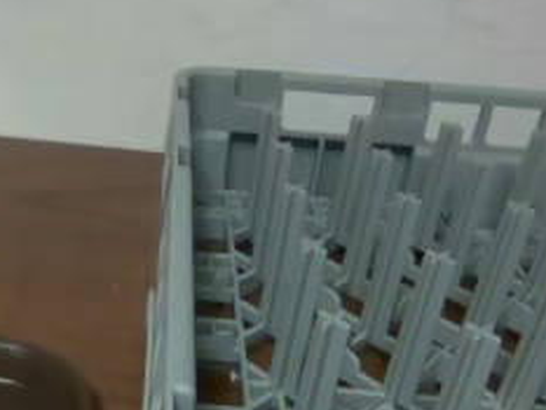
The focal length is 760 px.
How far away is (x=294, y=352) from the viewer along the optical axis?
356 mm

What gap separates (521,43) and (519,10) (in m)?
0.023

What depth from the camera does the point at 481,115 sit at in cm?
51.8

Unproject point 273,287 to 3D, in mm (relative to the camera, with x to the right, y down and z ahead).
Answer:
(-1, 43, 403)

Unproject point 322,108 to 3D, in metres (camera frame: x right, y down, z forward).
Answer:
(0.030, -0.063, 0.525)

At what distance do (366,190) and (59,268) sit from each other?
0.199 m

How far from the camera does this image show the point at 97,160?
58.2 centimetres

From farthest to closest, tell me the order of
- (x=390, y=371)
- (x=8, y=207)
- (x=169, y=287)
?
(x=8, y=207), (x=390, y=371), (x=169, y=287)

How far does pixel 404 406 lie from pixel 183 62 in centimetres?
32.4

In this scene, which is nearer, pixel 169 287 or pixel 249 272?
pixel 169 287

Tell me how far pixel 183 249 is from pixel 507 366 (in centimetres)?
19.9

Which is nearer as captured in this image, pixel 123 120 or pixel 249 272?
pixel 249 272

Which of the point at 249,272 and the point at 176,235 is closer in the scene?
the point at 176,235

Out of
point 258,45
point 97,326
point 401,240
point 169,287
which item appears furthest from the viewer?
point 258,45

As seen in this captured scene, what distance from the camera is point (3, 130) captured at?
1.950 ft

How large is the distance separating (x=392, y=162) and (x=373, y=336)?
0.142m

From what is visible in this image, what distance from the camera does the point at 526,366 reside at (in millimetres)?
371

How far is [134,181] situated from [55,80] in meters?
0.107

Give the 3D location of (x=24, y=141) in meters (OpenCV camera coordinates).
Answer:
(-0.201, -0.052, 0.595)

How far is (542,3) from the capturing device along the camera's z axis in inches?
22.56

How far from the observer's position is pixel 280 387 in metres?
0.352

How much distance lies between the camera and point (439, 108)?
0.527m

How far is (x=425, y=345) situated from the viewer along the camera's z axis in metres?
0.350
